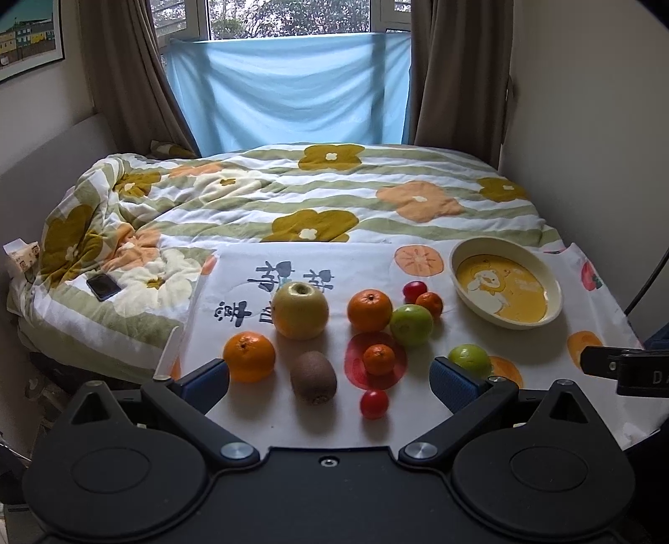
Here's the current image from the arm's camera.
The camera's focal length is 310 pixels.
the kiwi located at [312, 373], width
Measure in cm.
4.8 centimeters
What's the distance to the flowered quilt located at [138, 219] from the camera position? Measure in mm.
971 millimeters
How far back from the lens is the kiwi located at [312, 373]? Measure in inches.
12.7 inches
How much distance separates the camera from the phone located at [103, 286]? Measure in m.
0.751 meters
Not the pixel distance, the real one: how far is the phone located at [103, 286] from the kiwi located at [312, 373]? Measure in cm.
79.1 centimeters
